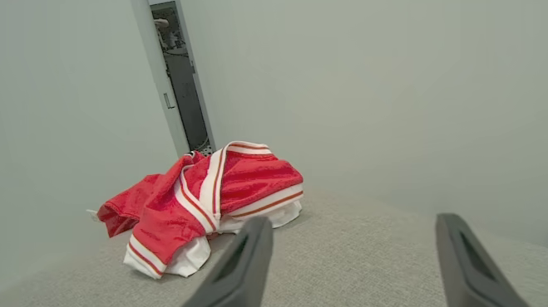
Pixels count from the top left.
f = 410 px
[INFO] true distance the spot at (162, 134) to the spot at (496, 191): 29.3 inches
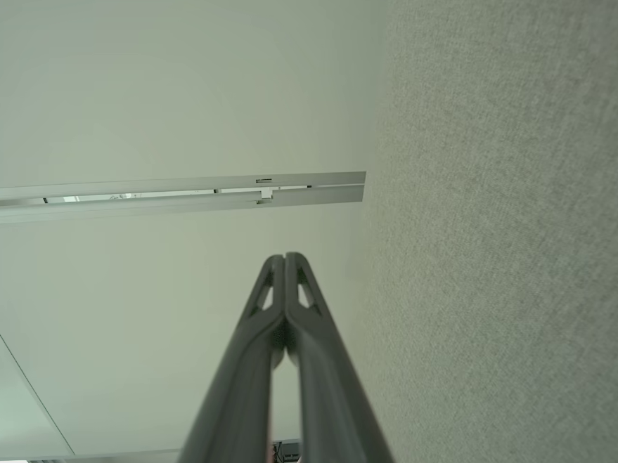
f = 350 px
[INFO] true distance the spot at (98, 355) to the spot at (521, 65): 46.8 inches
